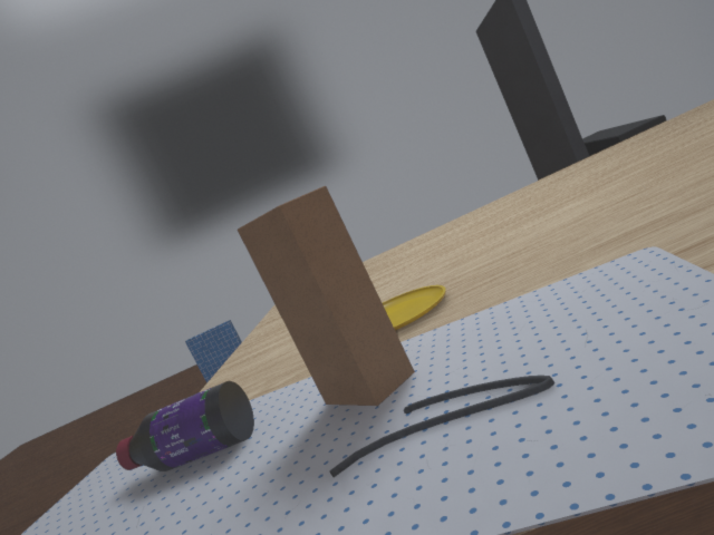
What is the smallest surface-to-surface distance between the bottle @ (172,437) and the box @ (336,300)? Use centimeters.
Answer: 7.8 cm
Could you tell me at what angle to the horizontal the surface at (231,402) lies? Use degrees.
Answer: 90°
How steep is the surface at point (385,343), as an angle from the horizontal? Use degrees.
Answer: 90°
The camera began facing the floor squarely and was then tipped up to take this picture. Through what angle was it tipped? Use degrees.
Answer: 83°
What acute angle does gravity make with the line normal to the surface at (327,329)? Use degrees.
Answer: 90°
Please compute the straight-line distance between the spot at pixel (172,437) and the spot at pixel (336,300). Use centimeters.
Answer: 20.1 cm
